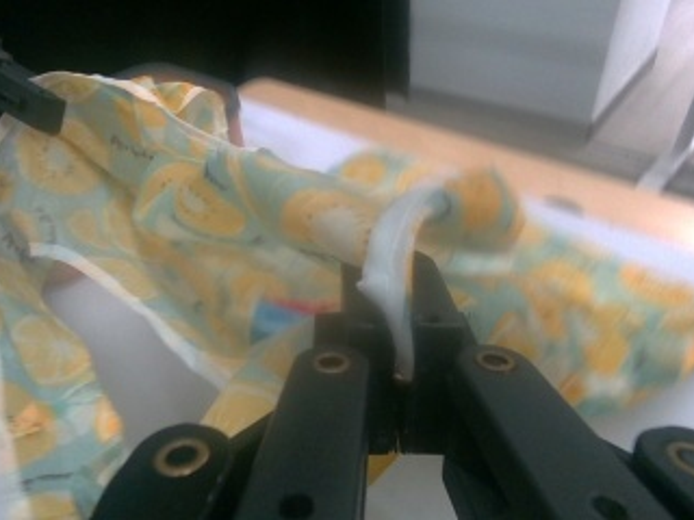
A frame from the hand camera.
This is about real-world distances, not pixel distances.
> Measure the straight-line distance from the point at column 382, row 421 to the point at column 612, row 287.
approximately 0.309 meters
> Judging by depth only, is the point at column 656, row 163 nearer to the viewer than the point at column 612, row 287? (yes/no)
no
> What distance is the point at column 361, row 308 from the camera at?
approximately 0.086 meters
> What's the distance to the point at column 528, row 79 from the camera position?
approximately 1.757 meters
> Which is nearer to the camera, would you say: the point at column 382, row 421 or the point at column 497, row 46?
the point at column 382, row 421
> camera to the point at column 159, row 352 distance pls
approximately 0.350 meters
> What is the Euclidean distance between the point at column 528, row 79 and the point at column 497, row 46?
approximately 0.166 meters
